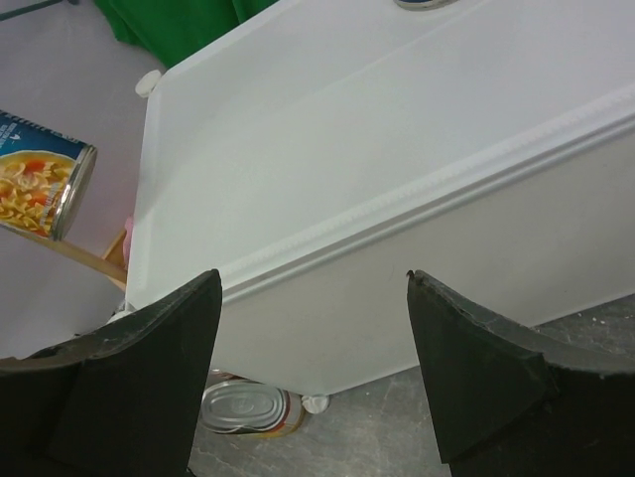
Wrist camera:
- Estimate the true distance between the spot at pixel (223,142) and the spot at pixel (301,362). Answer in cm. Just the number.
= 20.9
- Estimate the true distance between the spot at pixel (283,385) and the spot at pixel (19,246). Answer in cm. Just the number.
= 56.5
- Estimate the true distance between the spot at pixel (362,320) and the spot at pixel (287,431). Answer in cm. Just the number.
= 26.3
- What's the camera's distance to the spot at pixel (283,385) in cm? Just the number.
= 41.5
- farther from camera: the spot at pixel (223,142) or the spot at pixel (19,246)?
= spot at pixel (19,246)
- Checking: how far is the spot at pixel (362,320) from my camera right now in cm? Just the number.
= 31.3
